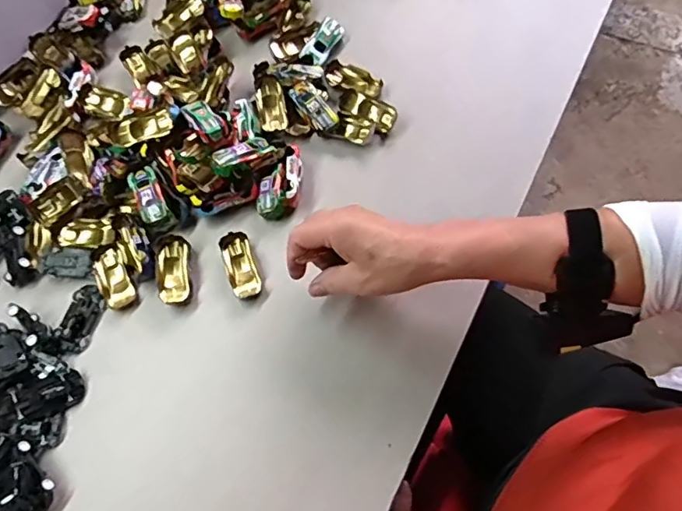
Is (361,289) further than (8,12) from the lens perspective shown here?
No

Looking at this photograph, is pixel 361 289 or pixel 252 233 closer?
pixel 361 289

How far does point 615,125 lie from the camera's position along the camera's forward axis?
1.294 m

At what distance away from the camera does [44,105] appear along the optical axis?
576 mm

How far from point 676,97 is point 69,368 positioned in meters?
1.515

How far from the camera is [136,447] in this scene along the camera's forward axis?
1.434 feet

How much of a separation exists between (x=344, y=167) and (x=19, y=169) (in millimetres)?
352

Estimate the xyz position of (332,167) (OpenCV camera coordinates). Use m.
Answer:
(-0.009, -0.089, 0.522)

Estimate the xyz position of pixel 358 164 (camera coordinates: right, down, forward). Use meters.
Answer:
(0.017, -0.092, 0.525)

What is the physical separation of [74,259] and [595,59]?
1.448 m

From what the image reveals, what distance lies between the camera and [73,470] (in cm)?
43.3

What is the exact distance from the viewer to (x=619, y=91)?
138.4 centimetres

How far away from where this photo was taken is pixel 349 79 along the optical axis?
560mm

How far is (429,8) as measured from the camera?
60.9cm

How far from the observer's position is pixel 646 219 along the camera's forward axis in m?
0.343

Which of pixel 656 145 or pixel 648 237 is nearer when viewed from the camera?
pixel 648 237

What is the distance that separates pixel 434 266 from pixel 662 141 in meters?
1.244

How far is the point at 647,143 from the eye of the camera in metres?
1.306

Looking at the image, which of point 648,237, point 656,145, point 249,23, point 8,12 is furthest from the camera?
point 656,145

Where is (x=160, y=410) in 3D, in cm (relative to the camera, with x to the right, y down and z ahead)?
(-15.6, 13.5, 45.0)

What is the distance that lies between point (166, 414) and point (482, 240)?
30.3cm

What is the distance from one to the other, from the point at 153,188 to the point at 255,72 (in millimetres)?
176

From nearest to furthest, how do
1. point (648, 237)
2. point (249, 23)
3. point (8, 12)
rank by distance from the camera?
point (648, 237) → point (249, 23) → point (8, 12)
